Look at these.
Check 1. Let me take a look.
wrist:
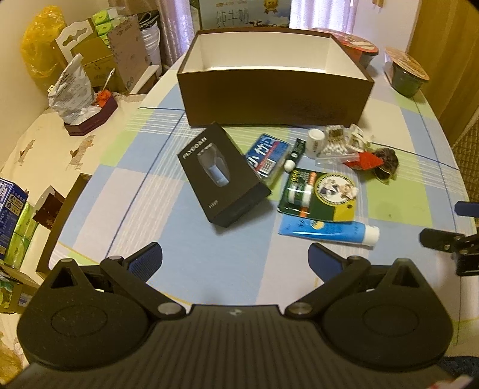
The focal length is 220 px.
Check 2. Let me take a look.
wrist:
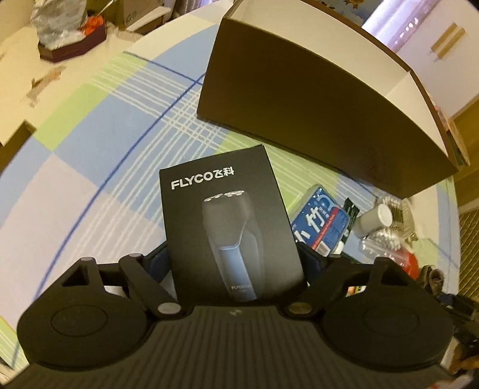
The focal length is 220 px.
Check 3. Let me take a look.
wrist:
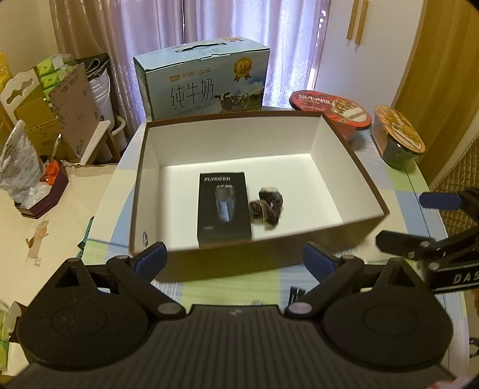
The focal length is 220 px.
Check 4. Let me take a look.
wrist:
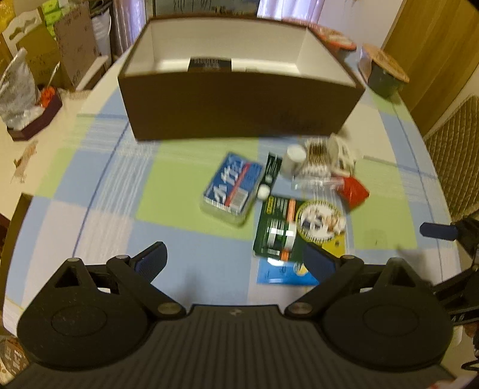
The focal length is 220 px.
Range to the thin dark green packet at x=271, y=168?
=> 30.6cm
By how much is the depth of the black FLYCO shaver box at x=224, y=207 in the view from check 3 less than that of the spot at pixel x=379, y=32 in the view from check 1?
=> 33.8cm
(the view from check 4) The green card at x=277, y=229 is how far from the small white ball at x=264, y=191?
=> 5.8cm
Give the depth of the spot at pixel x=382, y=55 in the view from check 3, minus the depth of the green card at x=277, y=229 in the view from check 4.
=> 30.8cm
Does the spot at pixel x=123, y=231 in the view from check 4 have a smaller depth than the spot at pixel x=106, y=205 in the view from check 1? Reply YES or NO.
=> YES
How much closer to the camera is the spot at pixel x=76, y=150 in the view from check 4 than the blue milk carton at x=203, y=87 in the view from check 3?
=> 11.1cm
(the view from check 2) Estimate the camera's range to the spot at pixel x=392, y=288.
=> 6.1cm
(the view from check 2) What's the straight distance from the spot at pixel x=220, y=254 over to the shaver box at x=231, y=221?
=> 1.9cm
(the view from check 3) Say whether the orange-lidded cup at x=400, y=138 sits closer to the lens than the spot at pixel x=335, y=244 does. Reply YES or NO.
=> NO
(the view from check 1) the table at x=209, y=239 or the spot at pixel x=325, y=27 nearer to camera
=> the table at x=209, y=239
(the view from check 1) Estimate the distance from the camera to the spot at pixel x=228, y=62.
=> 51.8cm
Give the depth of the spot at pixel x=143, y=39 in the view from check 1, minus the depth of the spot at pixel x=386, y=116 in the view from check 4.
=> 67.1cm
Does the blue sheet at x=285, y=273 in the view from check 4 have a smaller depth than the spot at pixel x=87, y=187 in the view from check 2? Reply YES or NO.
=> NO
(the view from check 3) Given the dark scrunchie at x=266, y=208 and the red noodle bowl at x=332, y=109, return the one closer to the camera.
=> the dark scrunchie
